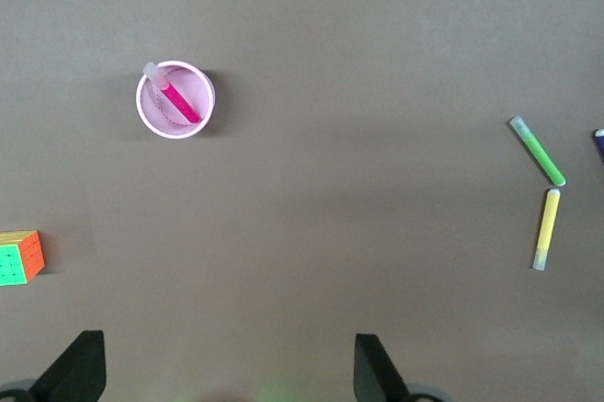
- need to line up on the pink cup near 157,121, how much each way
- 11.7 cm left, 12.8 cm up
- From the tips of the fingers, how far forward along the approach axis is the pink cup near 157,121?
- approximately 39.1 cm
